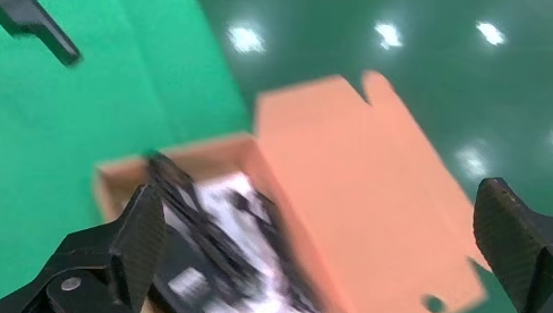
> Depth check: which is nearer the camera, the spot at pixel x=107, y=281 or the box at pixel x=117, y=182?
the spot at pixel x=107, y=281
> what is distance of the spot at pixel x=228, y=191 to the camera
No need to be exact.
57 centimeters
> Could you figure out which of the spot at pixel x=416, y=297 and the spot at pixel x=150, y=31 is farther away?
the spot at pixel x=150, y=31
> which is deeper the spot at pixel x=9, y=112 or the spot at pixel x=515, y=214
the spot at pixel x=9, y=112
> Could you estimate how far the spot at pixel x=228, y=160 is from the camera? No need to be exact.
57 centimeters
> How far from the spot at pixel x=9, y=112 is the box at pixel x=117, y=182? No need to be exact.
14 centimeters
